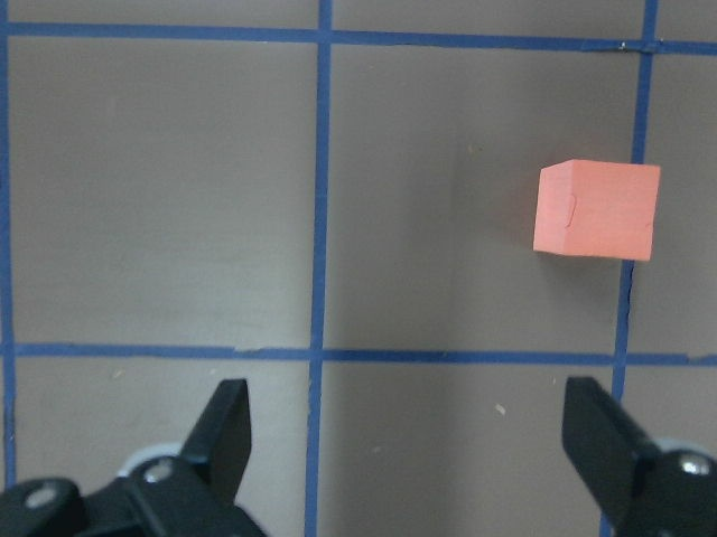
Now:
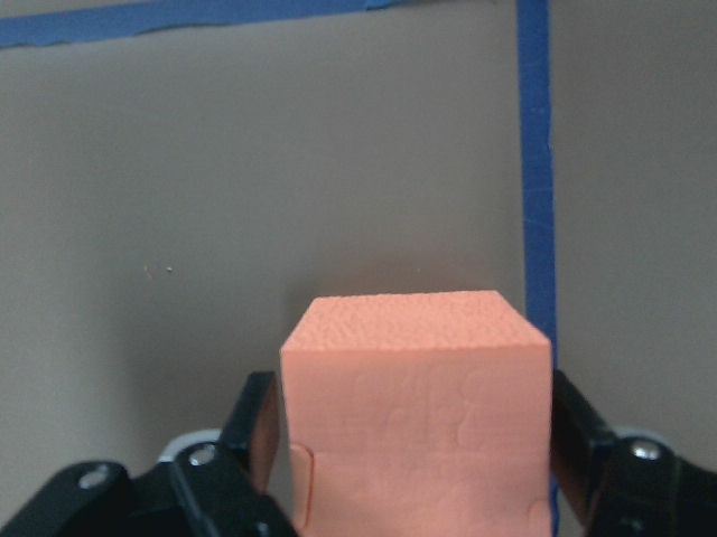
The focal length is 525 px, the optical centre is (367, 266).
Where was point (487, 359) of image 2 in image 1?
[640, 172]
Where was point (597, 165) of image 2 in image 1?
[664, 127]
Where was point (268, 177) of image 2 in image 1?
[528, 115]
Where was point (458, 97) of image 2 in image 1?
[611, 92]
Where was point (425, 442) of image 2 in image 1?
[615, 199]
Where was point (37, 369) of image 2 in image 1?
[408, 191]
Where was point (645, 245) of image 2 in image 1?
[680, 163]
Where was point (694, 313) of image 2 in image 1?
[697, 195]
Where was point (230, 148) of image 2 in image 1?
[514, 101]
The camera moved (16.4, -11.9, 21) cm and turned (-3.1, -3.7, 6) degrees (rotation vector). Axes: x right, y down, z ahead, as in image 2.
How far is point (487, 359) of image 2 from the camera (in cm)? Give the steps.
In image 1: (640, 172)
Lens distortion: small
Corrected for the turn = (640, 172) rotated by (3.1, 3.7, -6) degrees = (675, 107)
Parallax in y = 107 - 359 = -252 px
Pixels from centre = 107 - 266 = -159 px
Depth = (focal length · move down - pixels from centre · move ahead) / parallax = (525 · (-11.9) - (-159) · 21) / (-252) = (-6247.5 - (-3339)) / (-252) = -2908.5 / (-252) = 11.5 cm
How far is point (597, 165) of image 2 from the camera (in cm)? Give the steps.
In image 1: (664, 127)
Lens distortion: small
Corrected for the turn = (664, 127) rotated by (3.1, 3.7, -6) degrees = (697, 56)
Parallax in y = 56 - 165 = -109 px
Pixels from centre = 56 - 266 = -210 px
Depth = (focal length · move down - pixels from centre · move ahead) / parallax = (525 · (-11.9) - (-210) · 21) / (-109) = (-6247.5 - (-4410)) / (-109) = -1837.5 / (-109) = 16.9 cm
